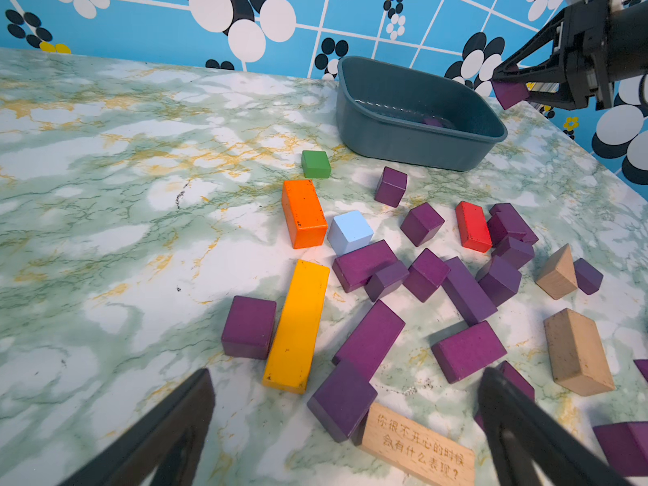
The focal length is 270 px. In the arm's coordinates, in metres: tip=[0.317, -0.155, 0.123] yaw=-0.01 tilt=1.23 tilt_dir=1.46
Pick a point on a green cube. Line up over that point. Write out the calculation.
Green cube: at (315, 163)
Where the gripper would land: (298, 434)
Error right in the picture ~ -0.006 m, after correcting for the viewing angle (in raw pixels, the point is right of the landing spot)
Error up in the picture ~ 0.244 m
Picture right, in the arm's axes = (cos(yaw), sin(yaw)) = (cos(-0.01), sin(-0.01)) = (1.000, -0.010)
Picture up, in the arm's axes = (-sin(yaw), cos(yaw)) = (0.010, 1.000)
Move = error right * picture right + error up * picture up = -0.006 * (1.000, -0.010) + 0.244 * (0.010, 1.000) = (-0.004, 0.244) m
Goal = tip + move = (0.317, -0.155) + (-0.004, 0.244) = (0.313, 0.089) m
Length of the move = sqrt((-0.004)**2 + 0.244**2) = 0.244 m
Lined up to begin with (within 0.02 m)? 0.244 >= 0.02, so no
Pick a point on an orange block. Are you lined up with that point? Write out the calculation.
Orange block: at (307, 225)
Where the gripper would land: (298, 434)
Error right in the picture ~ -0.009 m, after correcting for the viewing angle (in raw pixels, the point is right of the landing spot)
Error up in the picture ~ 0.139 m
Picture right, in the arm's axes = (cos(yaw), sin(yaw)) = (cos(-0.01), sin(-0.01)) = (1.000, -0.010)
Picture up, in the arm's axes = (-sin(yaw), cos(yaw)) = (0.010, 1.000)
Move = error right * picture right + error up * picture up = -0.009 * (1.000, -0.010) + 0.139 * (0.010, 1.000) = (-0.008, 0.139) m
Goal = tip + move = (0.317, -0.155) + (-0.008, 0.139) = (0.309, -0.016) m
Length of the move = sqrt((-0.008)**2 + 0.139**2) = 0.139 m
Lined up (within 0.02 m)? 0.139 >= 0.02, so no
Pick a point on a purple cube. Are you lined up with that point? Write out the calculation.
Purple cube: at (248, 333)
Where the gripper would land: (298, 434)
Error right in the picture ~ -0.040 m
Error up in the picture ~ 0.046 m
Picture right, in the arm's axes = (cos(yaw), sin(yaw)) = (cos(-0.01), sin(-0.01)) = (1.000, -0.010)
Picture up, in the arm's axes = (-sin(yaw), cos(yaw)) = (0.010, 1.000)
Move = error right * picture right + error up * picture up = -0.040 * (1.000, -0.010) + 0.046 * (0.010, 1.000) = (-0.040, 0.046) m
Goal = tip + move = (0.317, -0.155) + (-0.040, 0.046) = (0.277, -0.109) m
Length of the move = sqrt((-0.040)**2 + 0.046**2) = 0.061 m
Lined up (within 0.02 m)? 0.061 >= 0.02, so no
